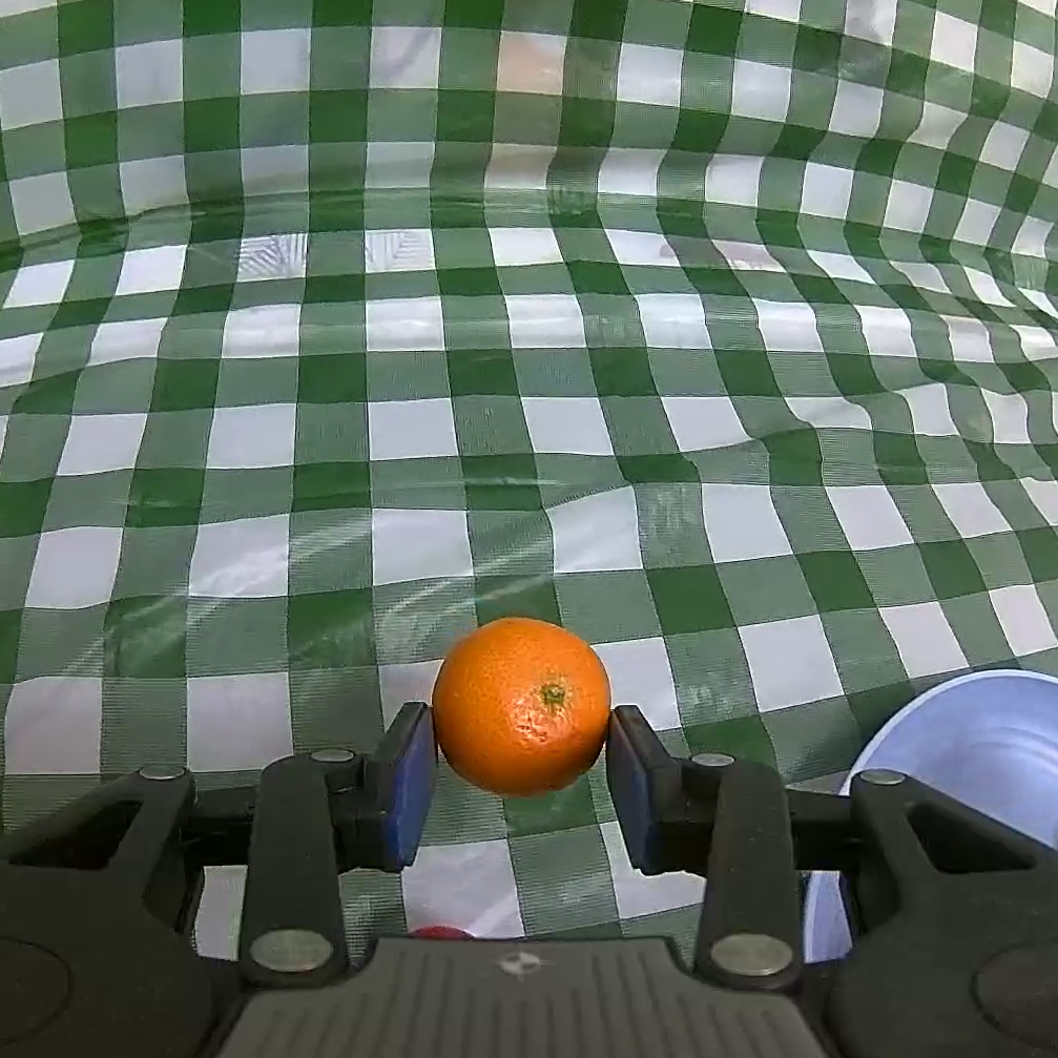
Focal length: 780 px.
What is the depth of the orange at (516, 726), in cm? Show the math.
Real size ≈ 3.5 cm
Edge pixels: (504, 795), (535, 620)
Size in pixels = √((535 - 504)² + (795 - 620)²) = 178 px
Depth = focal length × real size / size in pixels = 780 × 3.5 / 178 = 15.3 cm
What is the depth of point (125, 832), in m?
0.080
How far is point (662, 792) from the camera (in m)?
0.103
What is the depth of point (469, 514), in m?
0.273
